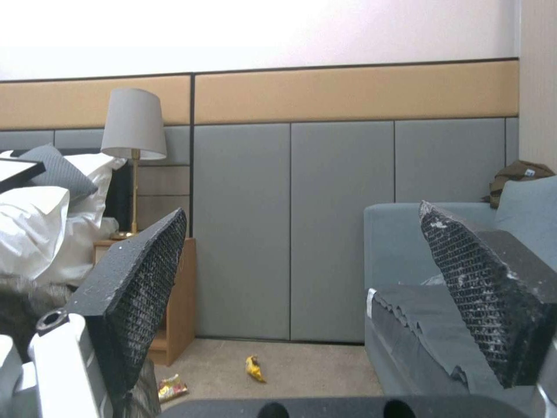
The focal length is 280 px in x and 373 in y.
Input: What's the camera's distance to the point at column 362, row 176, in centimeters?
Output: About 135.5 cm
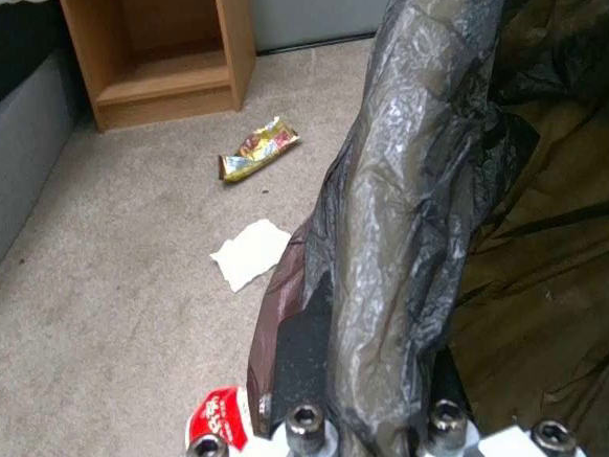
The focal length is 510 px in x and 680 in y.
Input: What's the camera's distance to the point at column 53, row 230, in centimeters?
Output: About 96.6 cm
